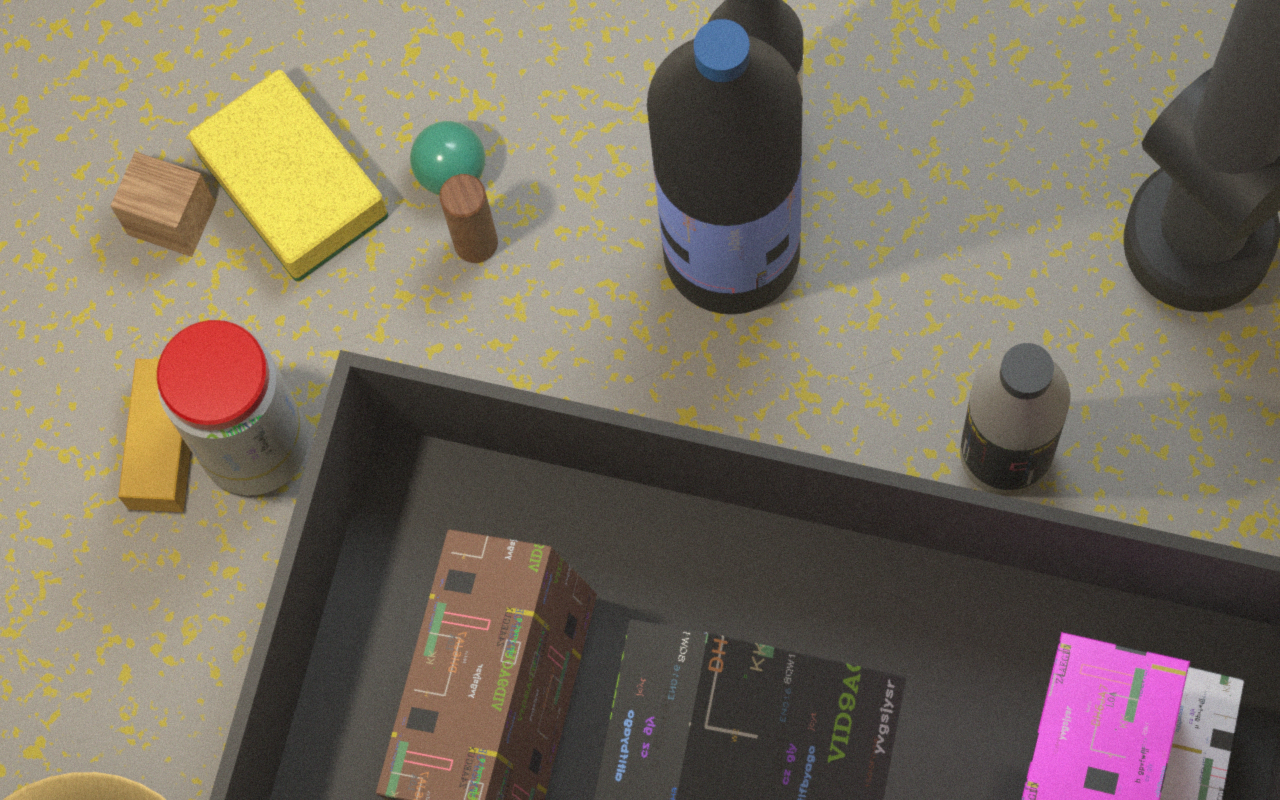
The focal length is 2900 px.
Question: Is the bottle at (727, 168) at less than 300 cm from the camera?
Options: No | Yes
Answer: Yes

Question: Distance of the ball at (446, 154) relative to the cylinder at (469, 218)?
Options: 2 cm | 7 cm | 12 cm | 4 cm
Answer: 7 cm

Question: Roughly how far is the block at (163, 204) from the bottle at (727, 168) in the actual scene?
Options: 86 cm | 41 cm
Answer: 41 cm

Question: please estimate depth for the ball at (446, 154)
Options: 184 cm | 108 cm
Answer: 184 cm

Question: Is distance camera to the cylinder at (469, 218) smaller than 300 cm?
Options: Yes | No
Answer: Yes

Question: Find the depth of the block at (163, 204).
Options: 183 cm | 117 cm
Answer: 183 cm

Question: closest to cam between the spot at pixel (428, 106) and the spot at pixel (1204, 89)?
Options: the spot at pixel (1204, 89) | the spot at pixel (428, 106)
Answer: the spot at pixel (1204, 89)

